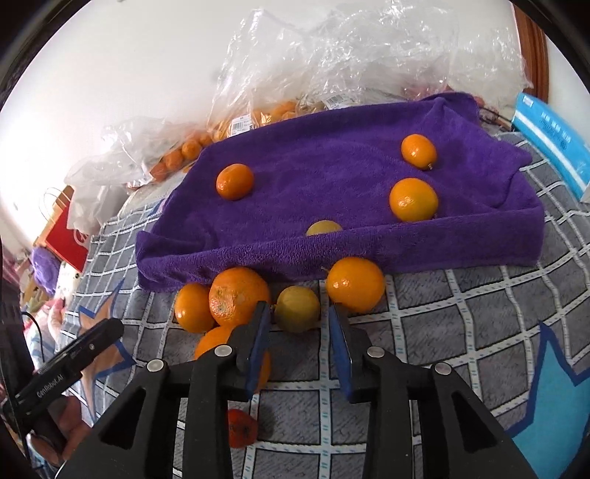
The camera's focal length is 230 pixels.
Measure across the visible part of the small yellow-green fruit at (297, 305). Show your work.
Physical size ≈ 2.7 cm
Edges: (297, 285), (297, 333)
Size in the image = 333 − 285 = 48 px
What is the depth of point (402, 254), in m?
0.12
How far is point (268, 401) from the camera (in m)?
0.11
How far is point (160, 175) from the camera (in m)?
0.35
